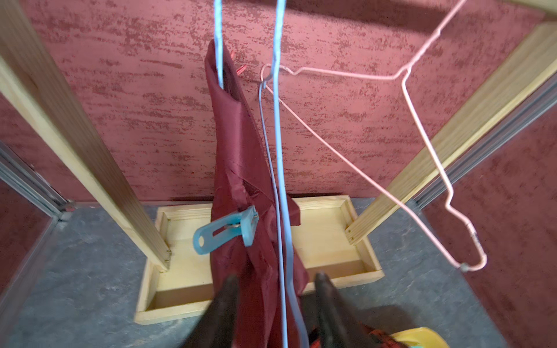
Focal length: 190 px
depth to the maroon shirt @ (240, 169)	129 millimeters
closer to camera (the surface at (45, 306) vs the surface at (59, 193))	the surface at (45, 306)
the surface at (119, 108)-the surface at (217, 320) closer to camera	the surface at (217, 320)
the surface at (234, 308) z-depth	87 millimeters
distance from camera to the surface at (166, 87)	353 millimeters
